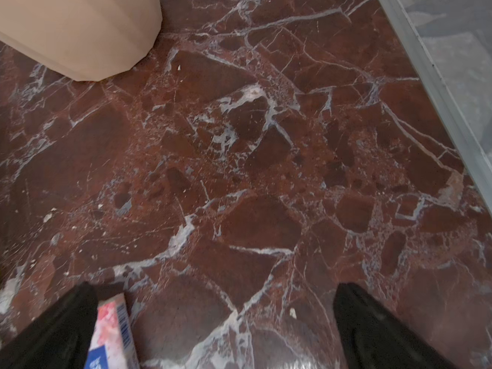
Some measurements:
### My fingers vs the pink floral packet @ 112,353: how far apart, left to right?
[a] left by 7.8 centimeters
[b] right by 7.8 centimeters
a

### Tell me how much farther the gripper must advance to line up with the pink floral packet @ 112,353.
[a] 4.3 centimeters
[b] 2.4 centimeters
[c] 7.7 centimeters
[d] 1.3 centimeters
a

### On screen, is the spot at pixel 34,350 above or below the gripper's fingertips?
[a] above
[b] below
b

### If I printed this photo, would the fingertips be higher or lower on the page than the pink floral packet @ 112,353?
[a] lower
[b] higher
b

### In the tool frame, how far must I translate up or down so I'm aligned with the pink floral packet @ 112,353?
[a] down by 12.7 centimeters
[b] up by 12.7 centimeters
a

